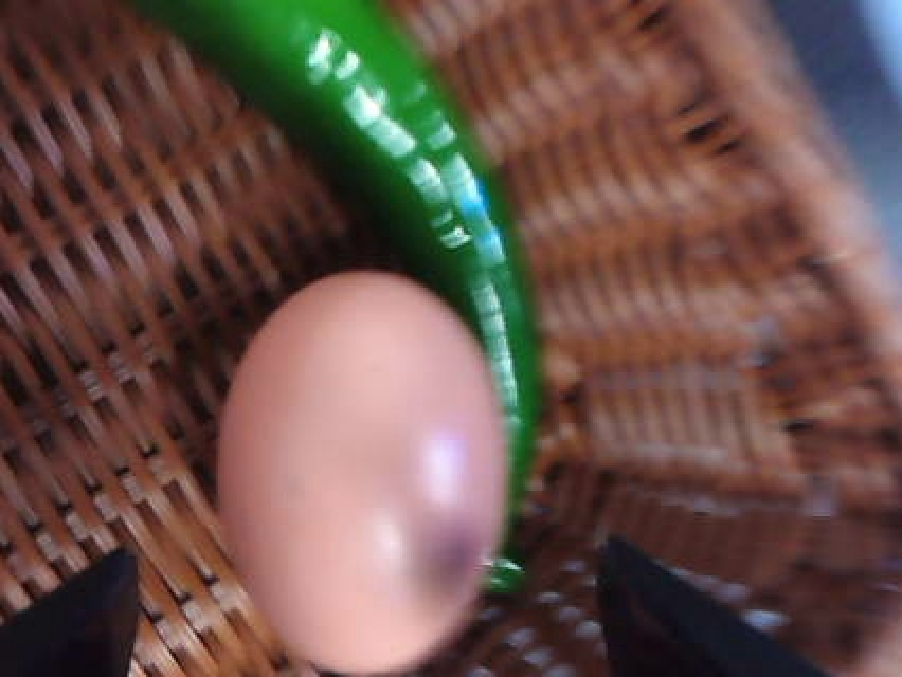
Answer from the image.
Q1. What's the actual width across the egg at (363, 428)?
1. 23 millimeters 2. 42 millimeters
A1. 2.

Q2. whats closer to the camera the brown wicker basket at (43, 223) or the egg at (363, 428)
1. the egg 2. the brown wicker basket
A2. 1.

